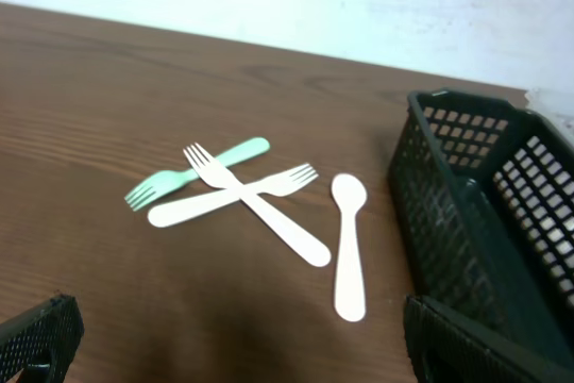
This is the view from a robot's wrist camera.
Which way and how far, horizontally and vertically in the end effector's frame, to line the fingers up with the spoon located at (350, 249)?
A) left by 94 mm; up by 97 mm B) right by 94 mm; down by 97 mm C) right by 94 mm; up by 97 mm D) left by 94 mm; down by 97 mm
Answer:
B
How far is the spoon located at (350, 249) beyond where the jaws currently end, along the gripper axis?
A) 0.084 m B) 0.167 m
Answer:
B
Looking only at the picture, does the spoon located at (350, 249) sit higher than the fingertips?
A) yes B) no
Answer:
A
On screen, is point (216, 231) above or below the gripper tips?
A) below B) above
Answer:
B
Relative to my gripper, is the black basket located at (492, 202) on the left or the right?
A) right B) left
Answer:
A
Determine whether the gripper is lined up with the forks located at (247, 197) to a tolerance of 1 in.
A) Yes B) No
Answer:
B
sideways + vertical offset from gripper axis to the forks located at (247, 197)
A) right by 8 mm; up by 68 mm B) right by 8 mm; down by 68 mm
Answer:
B
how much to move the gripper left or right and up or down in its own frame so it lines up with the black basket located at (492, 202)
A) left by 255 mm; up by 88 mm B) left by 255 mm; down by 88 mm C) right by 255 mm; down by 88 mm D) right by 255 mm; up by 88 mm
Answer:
C
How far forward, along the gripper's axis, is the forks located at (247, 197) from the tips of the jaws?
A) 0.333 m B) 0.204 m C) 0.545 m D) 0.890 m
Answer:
B
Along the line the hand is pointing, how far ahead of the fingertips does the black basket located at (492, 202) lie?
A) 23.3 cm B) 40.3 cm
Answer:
A
